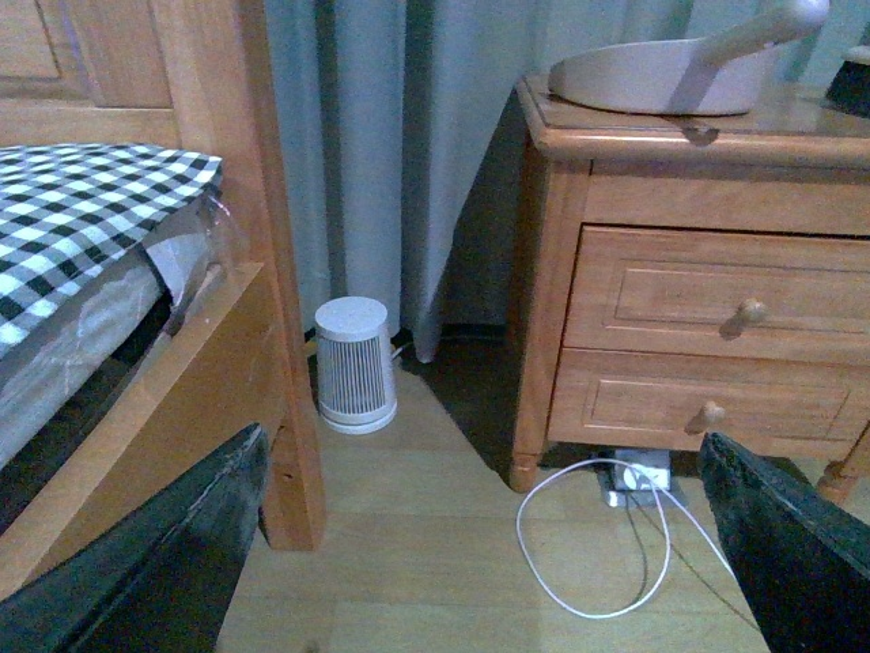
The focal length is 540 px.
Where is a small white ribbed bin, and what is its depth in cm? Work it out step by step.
Location: (354, 365)
Opposite edges: (352, 296), (359, 435)
Size in pixels = √((359 - 352)² + (435 - 296)²) = 139 px
Actual size ≈ 23.6 cm
Depth = focal length · actual size / size in pixels = 540 · 23.6 / 139 = 91.7 cm
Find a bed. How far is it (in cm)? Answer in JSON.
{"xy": [95, 274], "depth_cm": 28.7}
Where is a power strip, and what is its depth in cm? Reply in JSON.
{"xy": [640, 479], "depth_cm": 79.3}
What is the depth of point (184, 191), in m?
0.355
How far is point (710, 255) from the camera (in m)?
0.558
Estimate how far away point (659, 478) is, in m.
0.792
